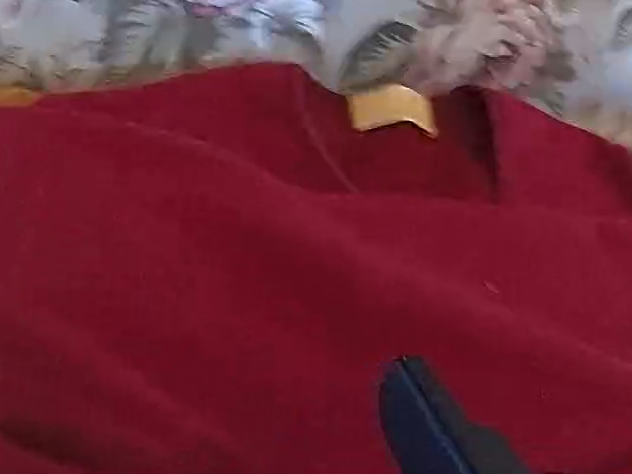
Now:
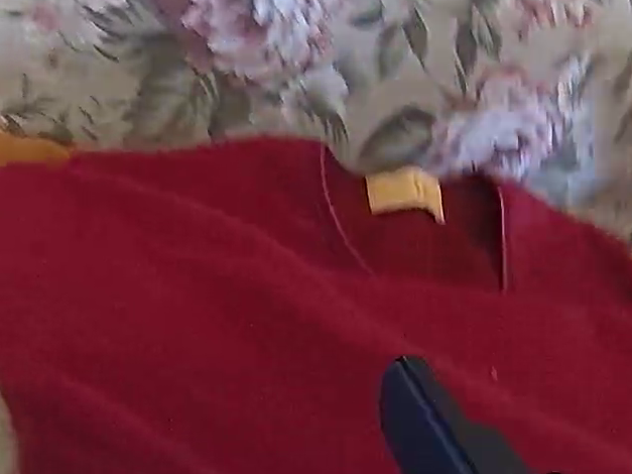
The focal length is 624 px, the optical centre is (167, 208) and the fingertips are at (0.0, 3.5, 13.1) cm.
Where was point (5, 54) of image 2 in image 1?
out of view
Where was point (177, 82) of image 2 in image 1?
[144, 16]
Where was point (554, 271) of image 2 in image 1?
[554, 182]
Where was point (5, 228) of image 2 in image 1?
out of view
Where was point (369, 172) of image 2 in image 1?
[350, 91]
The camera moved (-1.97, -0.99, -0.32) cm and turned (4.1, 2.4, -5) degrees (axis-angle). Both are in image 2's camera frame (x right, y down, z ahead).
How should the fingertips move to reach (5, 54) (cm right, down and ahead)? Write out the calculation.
In image 1: out of view, so can't triangulate
Depth by eye ~ 26.0 cm
Right of the camera ~ -7.1 cm
Down from the camera ~ -6.7 cm
Offset = (right, down, depth) - fingertips = (-7.1, -6.7, 26.0) - (0.0, 3.5, 13.1) = (-7.1, -10.2, 12.9) cm
Between the fingers? no
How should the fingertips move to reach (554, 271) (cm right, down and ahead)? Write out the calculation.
In image 1: (554, 182)
Lens distortion: too large to triangulate
Depth by eye ~ 27.7 cm
Right of the camera ~ 20.0 cm
Down from the camera ~ 3.3 cm
Offset = (right, down, depth) - fingertips = (20.0, 3.3, 27.7) - (0.0, 3.5, 13.1) = (20.0, -0.2, 14.6) cm
Between the fingers? no
